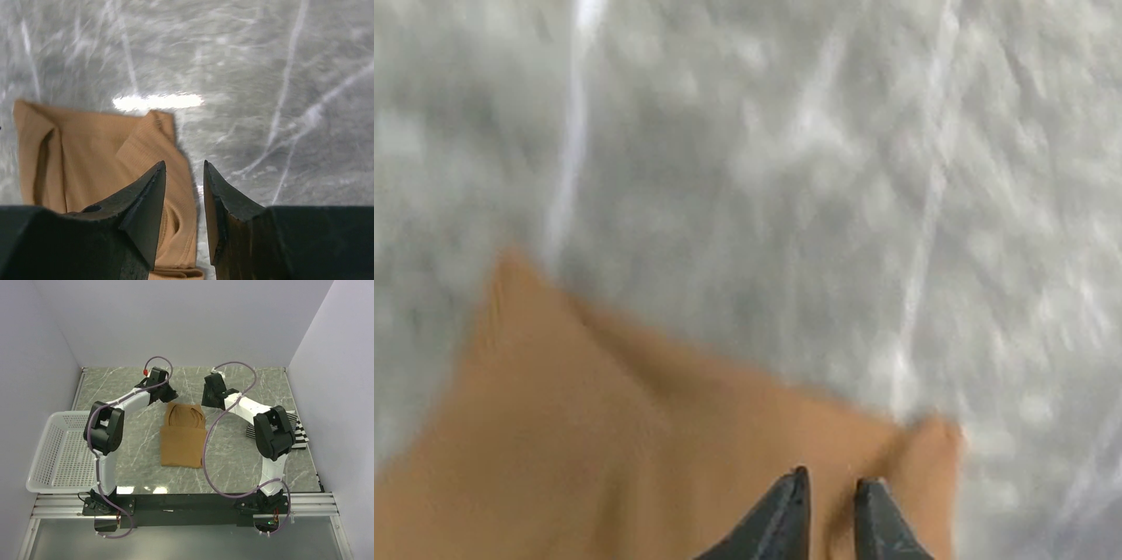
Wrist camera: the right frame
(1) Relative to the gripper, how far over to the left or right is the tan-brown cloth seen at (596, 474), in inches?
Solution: The off-center distance of the tan-brown cloth seen at (596, 474) from the gripper centerline is 2.3 inches left.
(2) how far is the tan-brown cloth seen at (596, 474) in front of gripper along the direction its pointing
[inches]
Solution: The axial distance from the jaws to the tan-brown cloth seen at (596, 474) is 1.1 inches.
